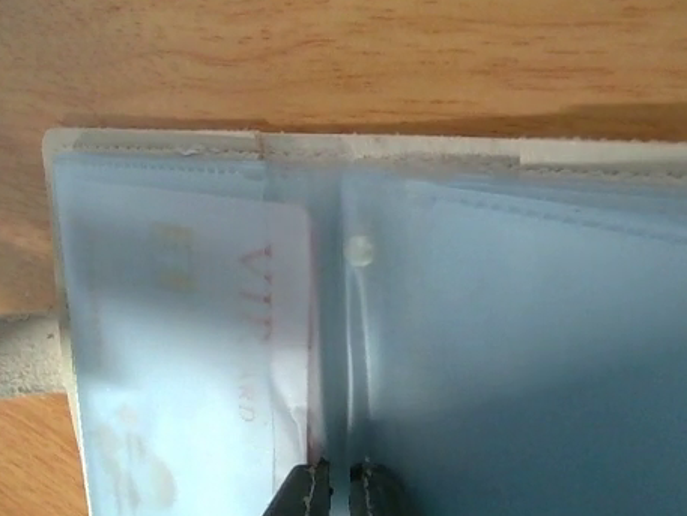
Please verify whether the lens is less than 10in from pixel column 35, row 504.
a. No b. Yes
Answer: b. Yes
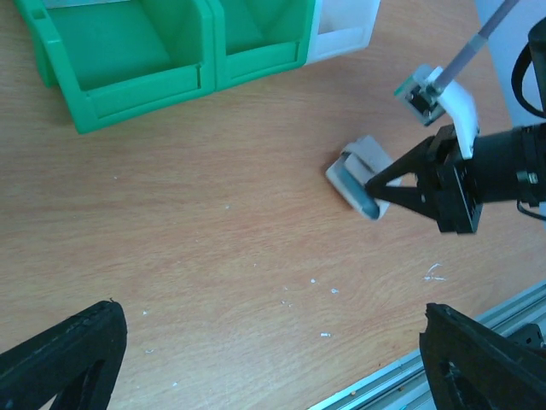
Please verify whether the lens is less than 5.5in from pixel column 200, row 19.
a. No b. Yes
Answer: a. No
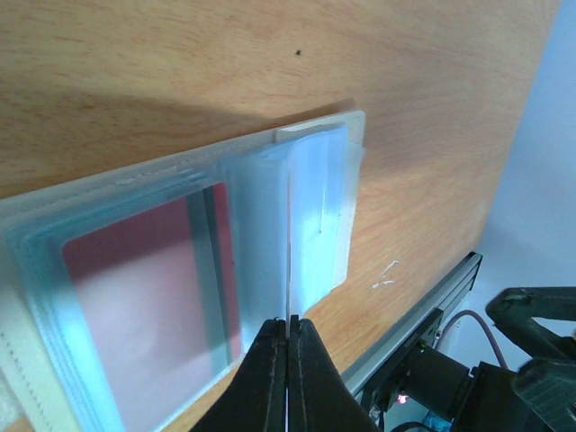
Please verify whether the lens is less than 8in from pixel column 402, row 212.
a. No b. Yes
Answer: a. No
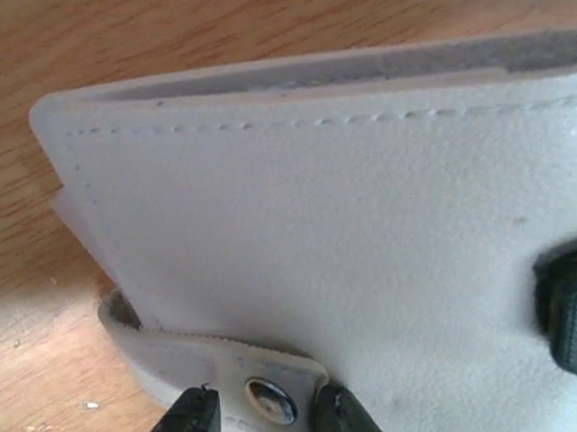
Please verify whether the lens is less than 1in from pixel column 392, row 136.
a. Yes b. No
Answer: b. No
